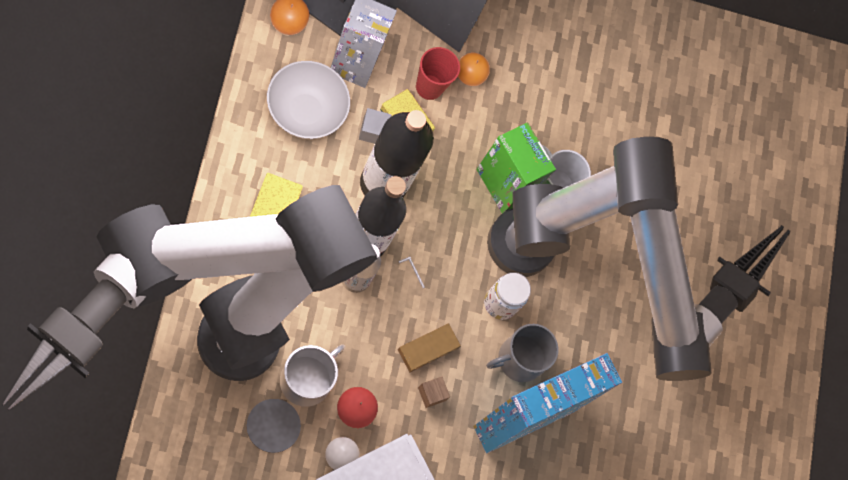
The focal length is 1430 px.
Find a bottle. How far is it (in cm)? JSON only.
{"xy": [398, 151], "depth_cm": 232.5}
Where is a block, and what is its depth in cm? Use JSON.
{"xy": [434, 392], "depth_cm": 243.3}
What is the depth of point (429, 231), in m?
2.558
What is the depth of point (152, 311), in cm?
322.6
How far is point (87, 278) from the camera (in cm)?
321.9
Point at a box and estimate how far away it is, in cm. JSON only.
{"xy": [514, 165], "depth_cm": 244.8}
